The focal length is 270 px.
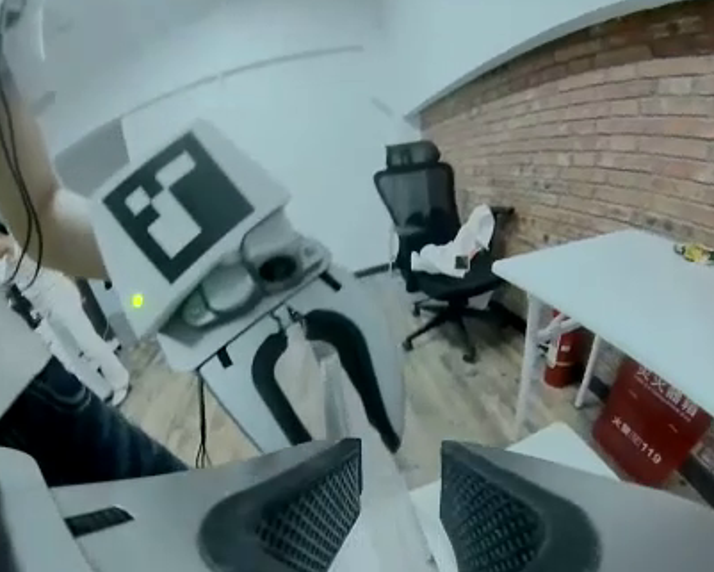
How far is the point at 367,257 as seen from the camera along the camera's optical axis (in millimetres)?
2610

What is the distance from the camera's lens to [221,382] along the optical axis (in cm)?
13.2

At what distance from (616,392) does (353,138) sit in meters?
2.471

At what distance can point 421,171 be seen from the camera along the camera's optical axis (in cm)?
147.4

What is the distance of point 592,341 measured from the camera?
2.799 feet

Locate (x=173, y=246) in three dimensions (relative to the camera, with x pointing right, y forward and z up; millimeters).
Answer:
(-82, 113, 19)

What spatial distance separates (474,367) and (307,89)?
244.5 cm

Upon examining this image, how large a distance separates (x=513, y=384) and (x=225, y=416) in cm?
154.1

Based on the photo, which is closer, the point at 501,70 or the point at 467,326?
the point at 501,70

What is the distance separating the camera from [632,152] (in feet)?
1.764

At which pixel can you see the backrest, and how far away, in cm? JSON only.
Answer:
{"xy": [417, 195], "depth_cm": 147.9}

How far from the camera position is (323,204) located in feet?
7.876

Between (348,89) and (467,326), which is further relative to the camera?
(348,89)

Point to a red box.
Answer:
(649, 419)

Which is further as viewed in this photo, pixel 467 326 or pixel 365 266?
pixel 365 266

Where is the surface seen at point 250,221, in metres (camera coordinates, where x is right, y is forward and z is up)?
(-0.050, 0.126, 0.030)

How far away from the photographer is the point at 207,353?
0.133m

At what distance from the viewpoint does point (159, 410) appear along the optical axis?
1.522 m

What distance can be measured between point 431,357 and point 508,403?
504 millimetres
